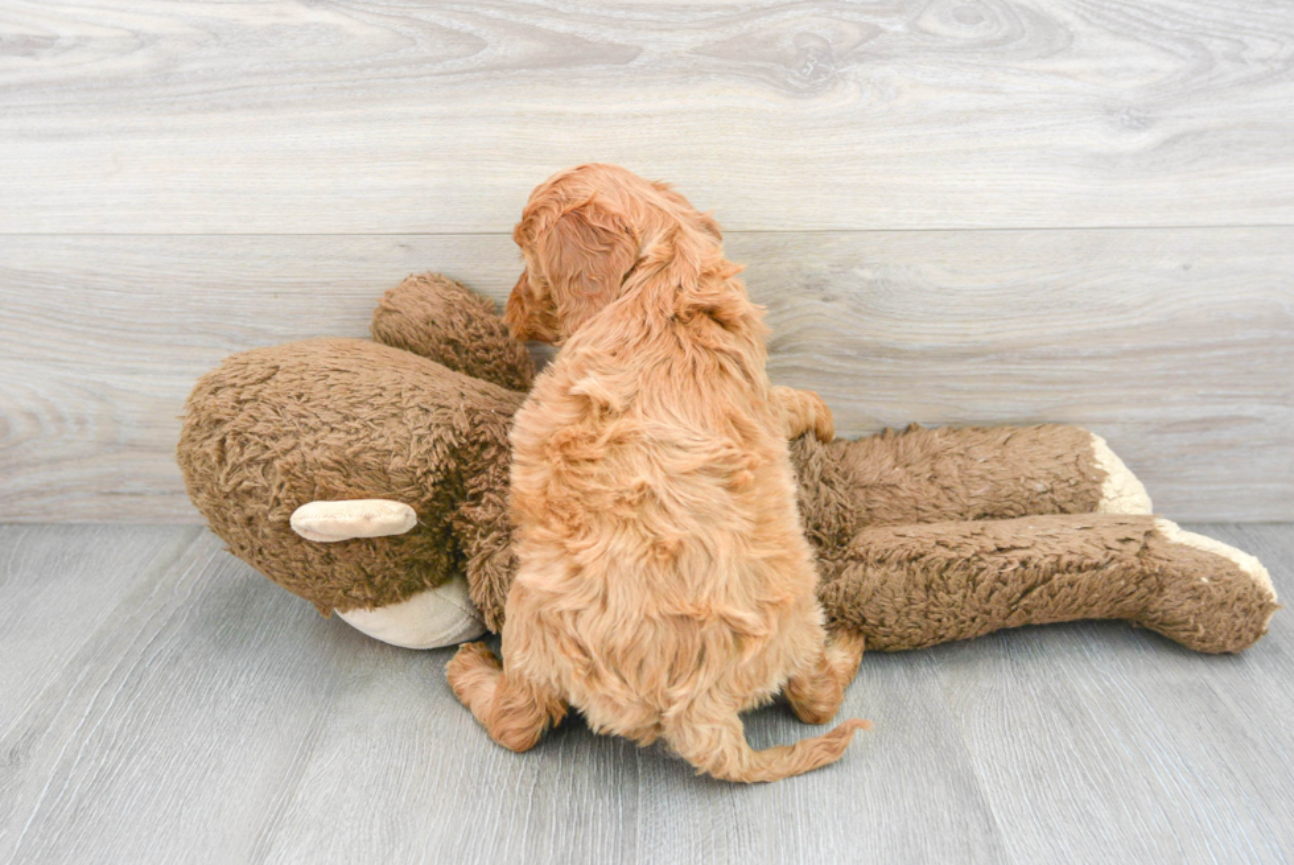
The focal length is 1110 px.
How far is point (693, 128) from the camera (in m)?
0.736
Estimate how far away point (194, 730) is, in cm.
69.4
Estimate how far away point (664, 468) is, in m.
0.595
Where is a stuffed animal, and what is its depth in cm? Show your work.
Position in the image: (876, 513)
Opposite edges: (186, 441), (1264, 576)
Apparent span = √((1264 − 186)² + (576 − 441)²) = 1086 px
Real span ≈ 70.0 cm
Distance = focal length × real span / apparent span = 1110 × 70.0 / 1086 = 71.5 cm
